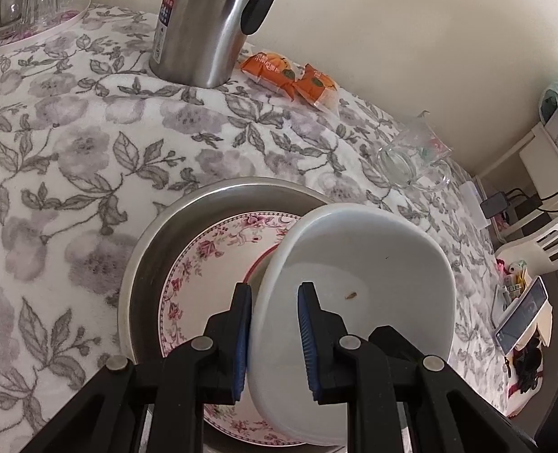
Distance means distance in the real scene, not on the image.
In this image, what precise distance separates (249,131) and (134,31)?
300 millimetres

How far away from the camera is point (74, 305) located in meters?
0.169

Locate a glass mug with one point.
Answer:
(409, 162)

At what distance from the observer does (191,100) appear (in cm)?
31.2

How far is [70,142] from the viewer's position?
0.219 meters

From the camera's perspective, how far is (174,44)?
27.0cm

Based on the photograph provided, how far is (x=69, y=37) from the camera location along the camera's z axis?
0.273 meters

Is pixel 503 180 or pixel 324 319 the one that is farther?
pixel 503 180

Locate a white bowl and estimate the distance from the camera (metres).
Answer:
(363, 280), 0.165 metres

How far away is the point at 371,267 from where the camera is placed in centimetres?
16.1

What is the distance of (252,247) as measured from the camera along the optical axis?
8.90 inches

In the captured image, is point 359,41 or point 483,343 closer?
point 483,343

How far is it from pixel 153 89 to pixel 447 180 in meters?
0.424

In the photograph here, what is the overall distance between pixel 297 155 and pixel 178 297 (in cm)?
24.1

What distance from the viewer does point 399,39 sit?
0.426 meters

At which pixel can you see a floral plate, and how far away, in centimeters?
(200, 262), 19.7 centimeters

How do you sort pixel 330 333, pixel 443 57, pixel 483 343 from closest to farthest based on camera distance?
pixel 330 333 < pixel 483 343 < pixel 443 57

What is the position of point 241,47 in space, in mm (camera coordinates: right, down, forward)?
(-50, -244, 319)

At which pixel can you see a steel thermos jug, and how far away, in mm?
(219, 9), 238 mm

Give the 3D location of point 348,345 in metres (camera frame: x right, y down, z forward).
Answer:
(0.021, 0.035, 0.076)

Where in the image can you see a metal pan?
[146,253]

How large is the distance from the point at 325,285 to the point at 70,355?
7.85 inches
